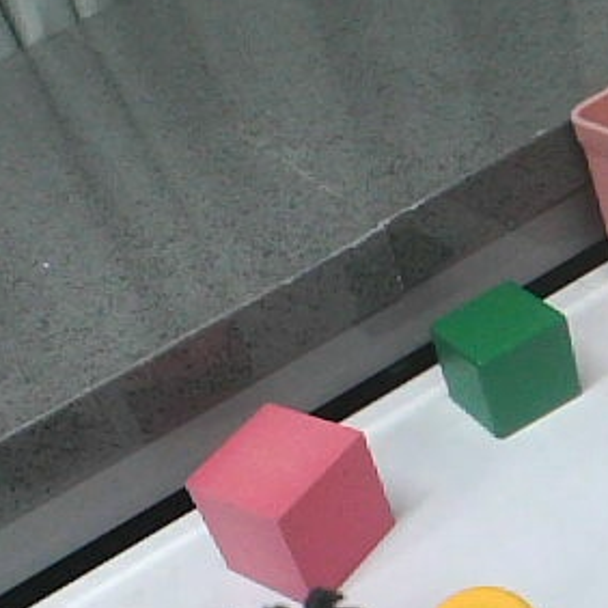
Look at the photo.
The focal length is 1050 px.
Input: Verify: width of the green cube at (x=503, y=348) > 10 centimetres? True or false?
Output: false
